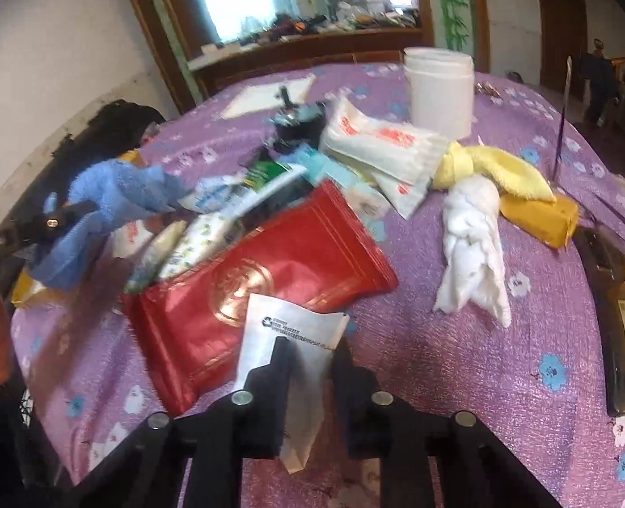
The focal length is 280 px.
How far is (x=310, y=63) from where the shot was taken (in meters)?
1.04

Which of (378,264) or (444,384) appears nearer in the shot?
(444,384)

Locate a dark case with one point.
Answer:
(624, 314)

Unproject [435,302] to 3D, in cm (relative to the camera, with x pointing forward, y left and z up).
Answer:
(14.7, -7.2, -2.7)

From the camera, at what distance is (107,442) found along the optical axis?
120 millimetres

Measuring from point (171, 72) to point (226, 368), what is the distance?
1895 millimetres

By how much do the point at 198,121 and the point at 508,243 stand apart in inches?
24.79

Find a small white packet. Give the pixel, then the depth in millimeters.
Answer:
[298,336], 117 millimeters

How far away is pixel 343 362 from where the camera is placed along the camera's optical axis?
0.10 m

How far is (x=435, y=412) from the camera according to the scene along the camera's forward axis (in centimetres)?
11.4

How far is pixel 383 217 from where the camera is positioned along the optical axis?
0.21 metres

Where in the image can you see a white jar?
(439, 90)

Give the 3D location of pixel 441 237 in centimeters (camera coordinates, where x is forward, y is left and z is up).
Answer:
(19.3, -9.8, 1.4)

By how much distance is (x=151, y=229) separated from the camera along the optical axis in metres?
0.28

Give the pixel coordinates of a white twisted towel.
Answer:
[472,242]

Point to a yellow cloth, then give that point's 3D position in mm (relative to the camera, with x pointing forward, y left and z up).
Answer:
(490, 166), at (182, -145, 74)

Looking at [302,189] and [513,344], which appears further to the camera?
[302,189]

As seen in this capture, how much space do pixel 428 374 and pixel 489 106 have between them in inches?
17.71

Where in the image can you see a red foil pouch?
[244, 287]

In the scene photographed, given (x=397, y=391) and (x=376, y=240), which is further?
(x=376, y=240)

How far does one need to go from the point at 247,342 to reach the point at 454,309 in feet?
0.37

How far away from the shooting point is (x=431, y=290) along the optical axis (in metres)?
0.16

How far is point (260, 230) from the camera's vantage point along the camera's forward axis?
0.17 metres
